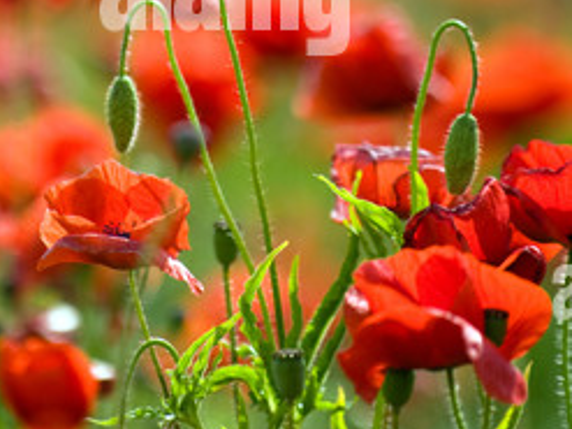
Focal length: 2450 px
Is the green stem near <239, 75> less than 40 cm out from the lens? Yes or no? No.
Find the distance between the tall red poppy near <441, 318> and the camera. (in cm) 76.3
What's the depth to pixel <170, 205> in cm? 86.5
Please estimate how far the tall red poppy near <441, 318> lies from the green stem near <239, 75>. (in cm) 13.6
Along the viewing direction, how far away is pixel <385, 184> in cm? 87.9
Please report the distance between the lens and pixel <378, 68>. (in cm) 116.0
